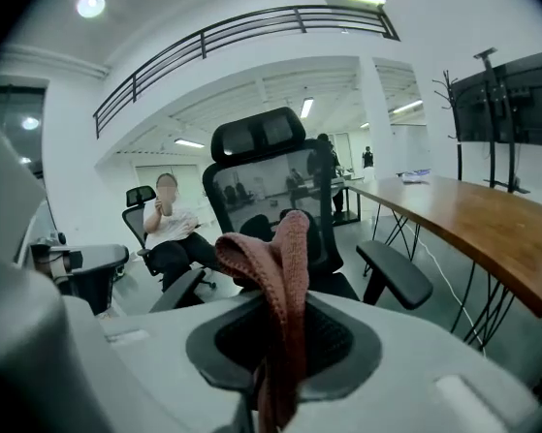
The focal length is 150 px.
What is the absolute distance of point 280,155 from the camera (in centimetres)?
53.3

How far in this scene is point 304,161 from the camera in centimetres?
51.5

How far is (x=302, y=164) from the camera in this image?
51.9cm

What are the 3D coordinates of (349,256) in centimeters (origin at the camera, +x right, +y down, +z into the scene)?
(77.0, 39.8, 129.7)

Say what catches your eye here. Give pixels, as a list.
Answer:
- cloth (278, 279)
- stand (504, 103)

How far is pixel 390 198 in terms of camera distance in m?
0.46

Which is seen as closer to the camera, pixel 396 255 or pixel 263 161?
pixel 396 255

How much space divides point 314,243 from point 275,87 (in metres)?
3.08

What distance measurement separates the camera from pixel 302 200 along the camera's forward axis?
531 mm

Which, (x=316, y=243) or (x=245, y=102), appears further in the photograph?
(x=245, y=102)

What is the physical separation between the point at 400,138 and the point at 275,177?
2814 mm

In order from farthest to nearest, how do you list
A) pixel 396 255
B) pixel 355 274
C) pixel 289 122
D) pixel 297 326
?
1. pixel 355 274
2. pixel 289 122
3. pixel 396 255
4. pixel 297 326

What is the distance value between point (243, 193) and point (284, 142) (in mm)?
247

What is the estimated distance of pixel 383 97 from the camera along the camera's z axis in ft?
4.15

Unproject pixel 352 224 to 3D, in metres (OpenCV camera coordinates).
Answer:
(1.163, 0.112, 1.906)

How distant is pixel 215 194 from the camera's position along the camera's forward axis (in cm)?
59.1

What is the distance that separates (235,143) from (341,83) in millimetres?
3376

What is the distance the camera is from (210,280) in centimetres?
152.6
